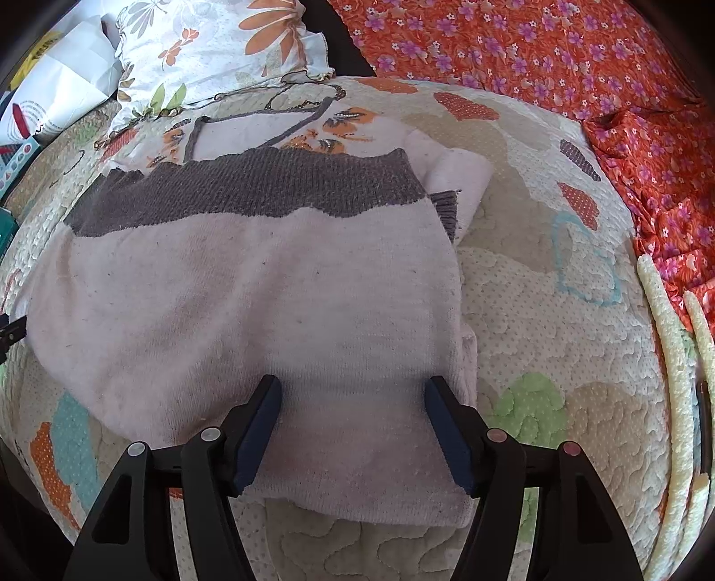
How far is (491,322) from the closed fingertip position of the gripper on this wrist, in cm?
8.3

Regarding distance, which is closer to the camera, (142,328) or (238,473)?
(238,473)

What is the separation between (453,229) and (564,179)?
0.704 feet

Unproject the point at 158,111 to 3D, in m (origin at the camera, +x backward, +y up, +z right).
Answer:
(-0.278, 0.325, -0.322)

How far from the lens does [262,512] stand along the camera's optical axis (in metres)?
0.093

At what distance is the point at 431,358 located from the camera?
0.106 metres

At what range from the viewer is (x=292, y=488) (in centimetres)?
9.0

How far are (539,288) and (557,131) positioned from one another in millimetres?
327

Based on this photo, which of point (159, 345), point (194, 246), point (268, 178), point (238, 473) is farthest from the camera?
point (268, 178)

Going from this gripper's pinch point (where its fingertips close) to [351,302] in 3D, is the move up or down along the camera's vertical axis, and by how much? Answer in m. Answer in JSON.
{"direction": "up", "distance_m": 0.039}

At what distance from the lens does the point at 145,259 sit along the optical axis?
0.382 ft

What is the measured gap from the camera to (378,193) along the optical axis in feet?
0.464

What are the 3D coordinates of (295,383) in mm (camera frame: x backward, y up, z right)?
(-104, -30, -23)

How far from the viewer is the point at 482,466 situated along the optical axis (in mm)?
62

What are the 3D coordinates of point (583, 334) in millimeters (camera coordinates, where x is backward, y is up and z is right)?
(-138, -18, 158)

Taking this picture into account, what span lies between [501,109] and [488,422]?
0.384 metres

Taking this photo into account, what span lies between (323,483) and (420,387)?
0.055 metres

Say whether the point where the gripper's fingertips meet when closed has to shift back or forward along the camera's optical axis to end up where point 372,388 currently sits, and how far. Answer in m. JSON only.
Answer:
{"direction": "back", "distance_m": 0.025}

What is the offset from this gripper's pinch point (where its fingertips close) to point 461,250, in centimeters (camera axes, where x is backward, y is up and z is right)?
(-3.5, 7.4, 6.9)

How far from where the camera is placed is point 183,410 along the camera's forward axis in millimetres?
84

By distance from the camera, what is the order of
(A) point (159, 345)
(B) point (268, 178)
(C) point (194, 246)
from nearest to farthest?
1. (A) point (159, 345)
2. (C) point (194, 246)
3. (B) point (268, 178)

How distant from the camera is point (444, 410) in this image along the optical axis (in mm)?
87

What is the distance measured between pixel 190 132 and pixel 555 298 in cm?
41.0

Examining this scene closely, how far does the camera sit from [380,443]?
9.7 cm

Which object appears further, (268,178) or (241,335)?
(268,178)

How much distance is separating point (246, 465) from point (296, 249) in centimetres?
9.4

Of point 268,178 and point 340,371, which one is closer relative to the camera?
point 340,371
